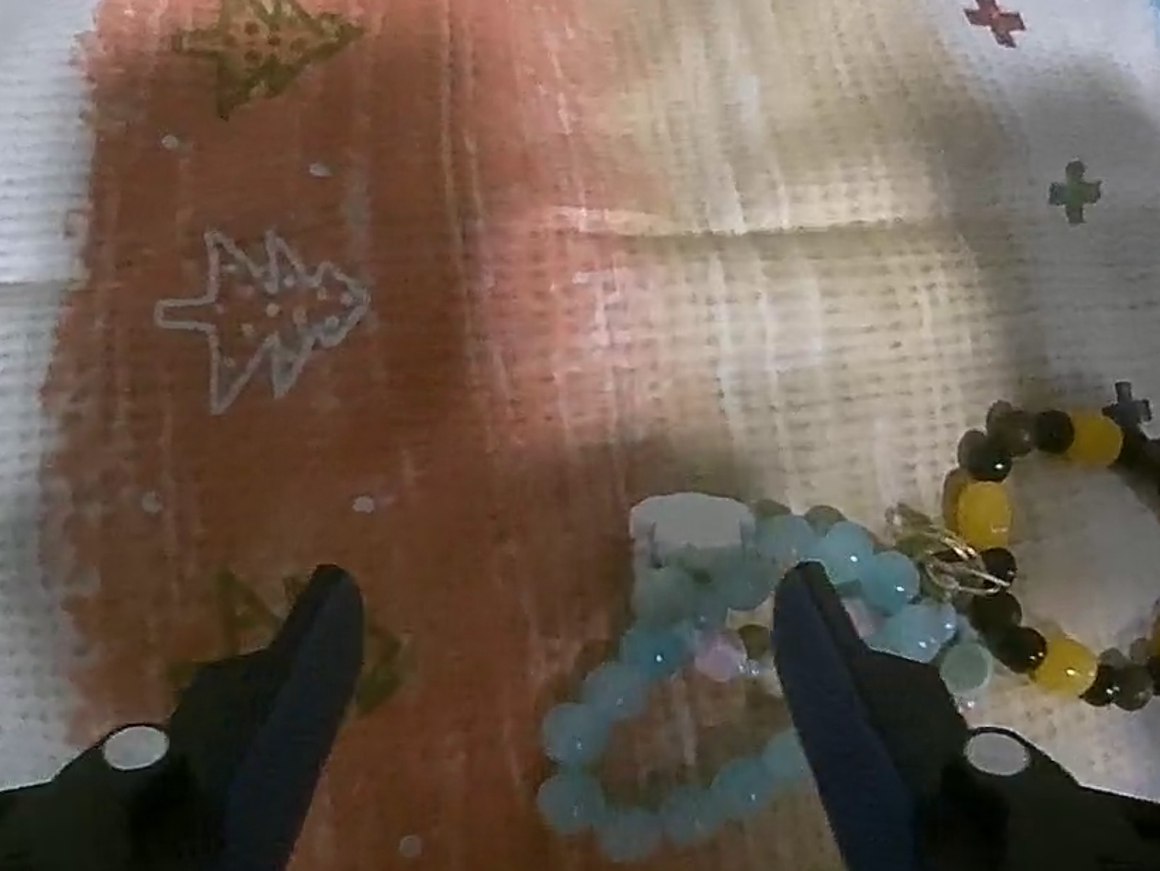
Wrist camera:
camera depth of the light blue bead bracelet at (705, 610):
0.151 metres
